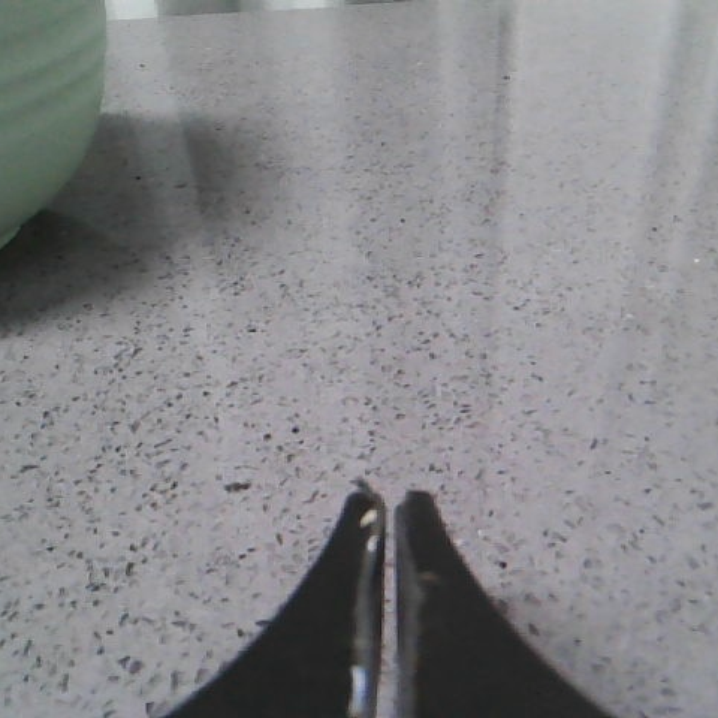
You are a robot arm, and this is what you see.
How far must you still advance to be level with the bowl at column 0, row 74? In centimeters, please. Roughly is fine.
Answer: Approx. 12 cm.
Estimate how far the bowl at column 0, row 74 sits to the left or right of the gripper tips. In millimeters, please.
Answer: I'd say 107 mm to the left.
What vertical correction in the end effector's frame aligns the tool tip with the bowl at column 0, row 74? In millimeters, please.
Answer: Move the gripper 69 mm up.
